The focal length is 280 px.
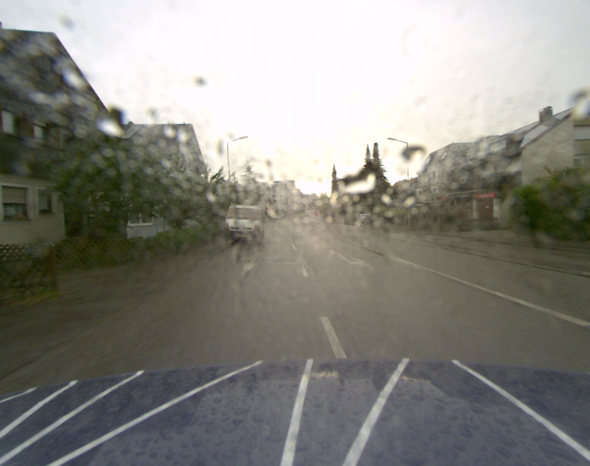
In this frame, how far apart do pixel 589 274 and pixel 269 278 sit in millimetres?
12978

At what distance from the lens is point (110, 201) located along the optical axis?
10503mm

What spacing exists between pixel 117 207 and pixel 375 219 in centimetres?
3209

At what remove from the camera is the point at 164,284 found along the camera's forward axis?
23.9 ft

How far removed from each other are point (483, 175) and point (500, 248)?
88.6 ft

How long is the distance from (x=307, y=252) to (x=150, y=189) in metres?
6.92

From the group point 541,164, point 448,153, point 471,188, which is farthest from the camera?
point 448,153

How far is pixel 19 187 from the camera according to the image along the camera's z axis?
10761 mm

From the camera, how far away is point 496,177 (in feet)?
84.6

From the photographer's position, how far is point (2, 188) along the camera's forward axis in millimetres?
10136

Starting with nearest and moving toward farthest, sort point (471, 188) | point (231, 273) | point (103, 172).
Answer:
1. point (231, 273)
2. point (103, 172)
3. point (471, 188)

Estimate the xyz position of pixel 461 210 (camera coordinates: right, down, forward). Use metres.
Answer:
(17.58, -2.34, 28.52)

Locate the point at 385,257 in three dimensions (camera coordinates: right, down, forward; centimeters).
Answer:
(335, 89, 1017)

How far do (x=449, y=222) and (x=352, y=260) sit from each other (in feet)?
51.3

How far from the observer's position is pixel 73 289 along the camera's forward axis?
6.94 metres

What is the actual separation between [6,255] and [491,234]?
23532 mm

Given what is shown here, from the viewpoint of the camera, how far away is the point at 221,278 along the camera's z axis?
798 cm

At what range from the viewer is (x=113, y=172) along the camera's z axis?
10.2 meters

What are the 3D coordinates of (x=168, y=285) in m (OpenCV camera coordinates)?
(-3.06, 1.26, 7.26)

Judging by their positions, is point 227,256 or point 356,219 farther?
point 356,219

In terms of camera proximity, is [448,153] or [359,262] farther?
[448,153]

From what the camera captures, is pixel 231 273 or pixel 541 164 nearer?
pixel 231 273

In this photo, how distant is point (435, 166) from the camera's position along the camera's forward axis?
1778 inches
